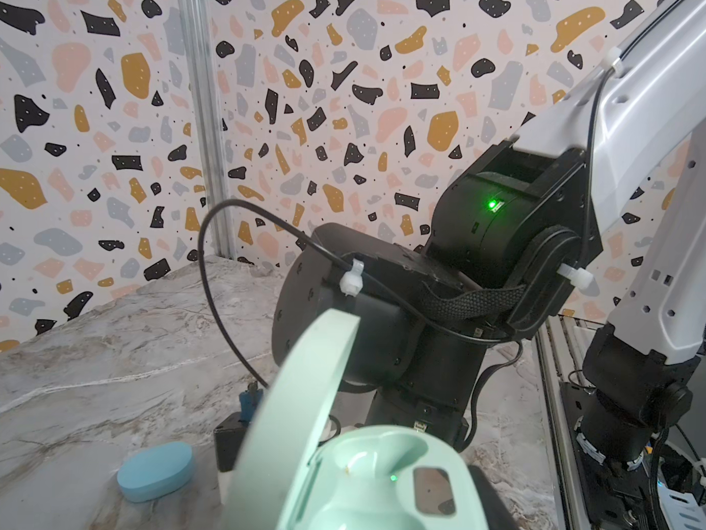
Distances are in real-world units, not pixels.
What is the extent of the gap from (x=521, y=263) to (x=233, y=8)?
2.406 ft

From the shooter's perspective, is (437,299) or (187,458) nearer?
(437,299)

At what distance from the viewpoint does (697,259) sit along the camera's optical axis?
0.257 metres

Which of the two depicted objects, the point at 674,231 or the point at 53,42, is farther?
the point at 53,42

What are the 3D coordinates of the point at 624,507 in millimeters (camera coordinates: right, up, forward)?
(269, -224, 296)

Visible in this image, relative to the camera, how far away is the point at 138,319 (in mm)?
577

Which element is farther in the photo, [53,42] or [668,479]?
[53,42]

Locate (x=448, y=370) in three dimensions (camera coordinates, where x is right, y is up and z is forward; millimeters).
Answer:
(52, -54, 179)

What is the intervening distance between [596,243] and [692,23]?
0.121m

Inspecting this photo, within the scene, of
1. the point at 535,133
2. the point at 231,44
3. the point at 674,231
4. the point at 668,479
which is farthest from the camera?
the point at 231,44

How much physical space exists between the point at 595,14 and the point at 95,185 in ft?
2.604

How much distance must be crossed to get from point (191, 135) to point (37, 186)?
282 millimetres

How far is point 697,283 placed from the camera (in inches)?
10.22

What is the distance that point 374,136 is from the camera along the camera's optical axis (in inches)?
26.09

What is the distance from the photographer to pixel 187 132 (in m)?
0.740

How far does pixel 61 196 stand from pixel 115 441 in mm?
371

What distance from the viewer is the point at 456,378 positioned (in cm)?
18.0

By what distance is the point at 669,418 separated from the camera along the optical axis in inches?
11.25

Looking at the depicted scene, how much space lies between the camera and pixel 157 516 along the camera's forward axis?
304 millimetres

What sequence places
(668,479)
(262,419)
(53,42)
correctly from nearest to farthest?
(262,419) < (668,479) < (53,42)

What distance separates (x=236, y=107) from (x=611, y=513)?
2.772 ft

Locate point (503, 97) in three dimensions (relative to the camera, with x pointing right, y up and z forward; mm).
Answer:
(250, 256, 559)

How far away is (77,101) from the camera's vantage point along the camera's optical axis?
1.834ft
